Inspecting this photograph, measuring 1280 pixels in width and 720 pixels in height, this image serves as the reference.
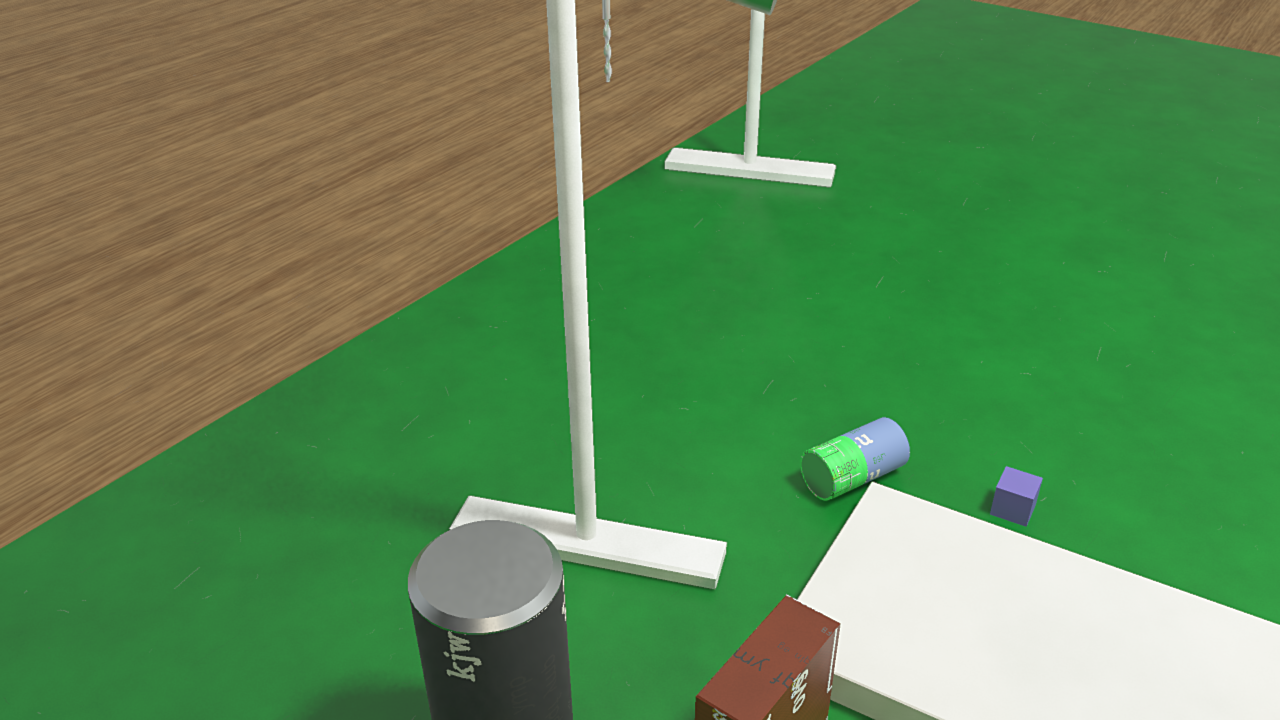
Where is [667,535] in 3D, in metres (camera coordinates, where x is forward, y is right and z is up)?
(0.643, 0.016, -0.102)

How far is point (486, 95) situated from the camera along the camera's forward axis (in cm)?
287.1

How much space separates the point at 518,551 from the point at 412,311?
1.396 feet

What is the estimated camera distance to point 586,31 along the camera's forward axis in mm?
3279

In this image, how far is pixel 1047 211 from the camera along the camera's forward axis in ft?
3.268

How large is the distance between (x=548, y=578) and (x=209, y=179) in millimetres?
2266

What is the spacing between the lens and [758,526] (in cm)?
66.5

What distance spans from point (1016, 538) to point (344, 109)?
98.07 inches

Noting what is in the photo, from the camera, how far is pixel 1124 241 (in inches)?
37.38

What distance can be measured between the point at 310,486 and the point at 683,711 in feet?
0.942

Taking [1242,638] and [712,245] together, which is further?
[712,245]

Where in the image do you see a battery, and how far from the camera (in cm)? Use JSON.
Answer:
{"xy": [854, 458], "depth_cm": 67.1}

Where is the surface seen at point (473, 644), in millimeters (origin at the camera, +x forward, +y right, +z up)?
(451, -68, -116)

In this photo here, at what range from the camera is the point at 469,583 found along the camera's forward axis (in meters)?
0.464

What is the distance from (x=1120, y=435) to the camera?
28.88 inches

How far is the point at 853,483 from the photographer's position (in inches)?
26.53

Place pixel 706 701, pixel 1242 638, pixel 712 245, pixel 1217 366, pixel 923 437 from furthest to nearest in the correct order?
1. pixel 712 245
2. pixel 1217 366
3. pixel 923 437
4. pixel 1242 638
5. pixel 706 701

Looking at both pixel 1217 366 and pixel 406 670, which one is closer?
pixel 406 670
